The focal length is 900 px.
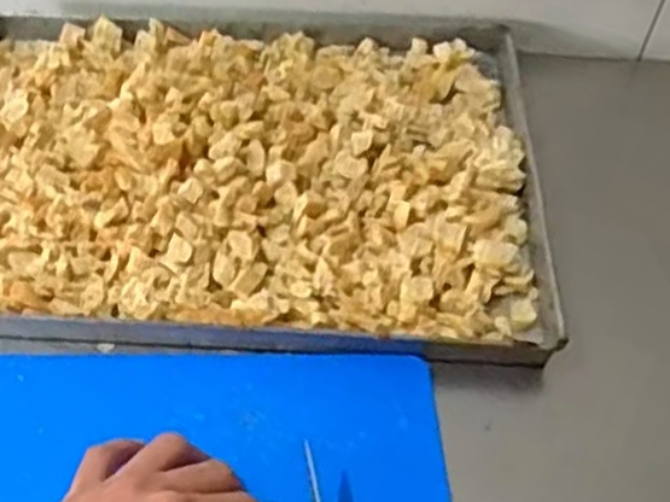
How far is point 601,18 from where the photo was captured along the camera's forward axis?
73.5cm

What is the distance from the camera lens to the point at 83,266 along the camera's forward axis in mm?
550

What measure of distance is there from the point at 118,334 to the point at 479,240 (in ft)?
0.764

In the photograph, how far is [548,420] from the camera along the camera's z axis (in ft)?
1.745

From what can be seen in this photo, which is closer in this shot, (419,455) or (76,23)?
(419,455)

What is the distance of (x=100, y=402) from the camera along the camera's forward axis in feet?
1.660

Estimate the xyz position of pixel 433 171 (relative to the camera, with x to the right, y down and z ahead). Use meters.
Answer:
(0.065, -0.052, 0.627)

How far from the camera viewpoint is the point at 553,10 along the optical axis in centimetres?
73.7

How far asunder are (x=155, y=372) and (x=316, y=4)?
1.162ft

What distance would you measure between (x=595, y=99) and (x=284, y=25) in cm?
25.4

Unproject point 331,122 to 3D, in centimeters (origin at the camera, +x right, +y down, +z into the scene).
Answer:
(-0.4, -8.9, 64.2)

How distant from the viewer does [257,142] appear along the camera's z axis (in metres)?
0.612

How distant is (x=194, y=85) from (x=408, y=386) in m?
0.262

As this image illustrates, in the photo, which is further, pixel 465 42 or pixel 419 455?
pixel 465 42

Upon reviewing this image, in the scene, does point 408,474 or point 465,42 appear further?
point 465,42

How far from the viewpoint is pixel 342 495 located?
48.1cm

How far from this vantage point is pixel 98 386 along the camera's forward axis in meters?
0.514

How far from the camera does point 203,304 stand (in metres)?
0.539

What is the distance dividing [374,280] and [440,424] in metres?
0.098

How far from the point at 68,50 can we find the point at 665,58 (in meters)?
0.457

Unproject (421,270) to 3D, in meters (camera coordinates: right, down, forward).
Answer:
(0.053, 0.013, 0.576)
